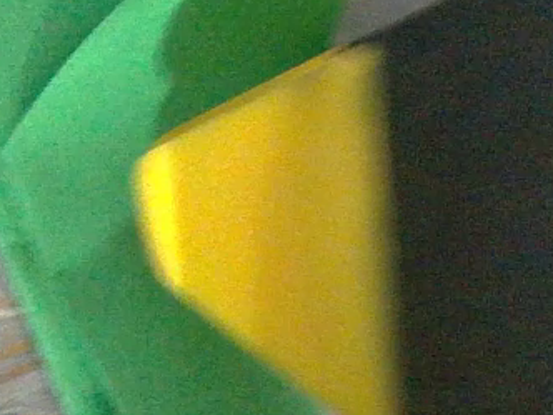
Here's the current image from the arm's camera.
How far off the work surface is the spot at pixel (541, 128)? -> 2.2 inches
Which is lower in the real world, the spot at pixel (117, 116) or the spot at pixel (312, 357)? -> the spot at pixel (117, 116)
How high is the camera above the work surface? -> 3.4 inches
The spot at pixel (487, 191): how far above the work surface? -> 2.1 inches
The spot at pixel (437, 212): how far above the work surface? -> 2.0 inches
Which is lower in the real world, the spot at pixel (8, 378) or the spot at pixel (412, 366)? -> the spot at pixel (8, 378)
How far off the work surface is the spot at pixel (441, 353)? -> 1.9 inches
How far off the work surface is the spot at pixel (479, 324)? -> 2.0 inches
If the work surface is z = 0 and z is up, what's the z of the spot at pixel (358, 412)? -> 1.6 inches
